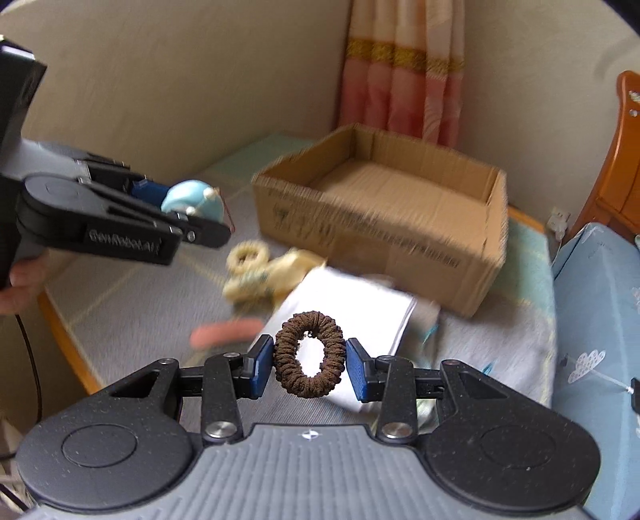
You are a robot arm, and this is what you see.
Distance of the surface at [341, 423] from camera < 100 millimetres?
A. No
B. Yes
A
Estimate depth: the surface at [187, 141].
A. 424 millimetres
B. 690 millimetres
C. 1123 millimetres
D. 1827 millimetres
A
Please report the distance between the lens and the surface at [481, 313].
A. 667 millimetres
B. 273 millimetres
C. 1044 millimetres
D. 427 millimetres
B
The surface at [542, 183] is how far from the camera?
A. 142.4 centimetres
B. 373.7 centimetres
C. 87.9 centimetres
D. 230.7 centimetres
C
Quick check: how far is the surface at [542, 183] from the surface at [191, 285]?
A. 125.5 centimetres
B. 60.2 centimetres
A
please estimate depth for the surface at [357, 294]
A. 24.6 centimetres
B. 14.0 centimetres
A
